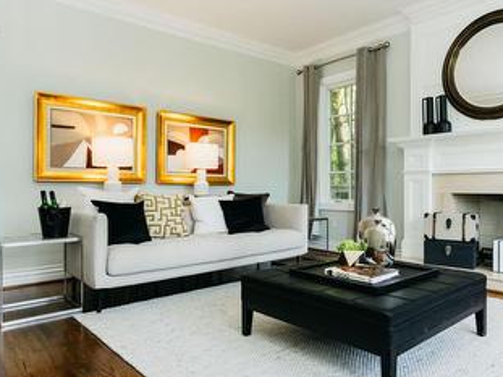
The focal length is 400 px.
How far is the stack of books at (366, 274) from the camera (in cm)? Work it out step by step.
Edges: (324, 273), (398, 275)
True size ≈ 39.9 cm
Size in the image = √((398 - 324)² + (275 - 273)²) = 74 px
Distance = focal length · true size / size in the image = 400 · 39.9 / 74 = 215.7 cm
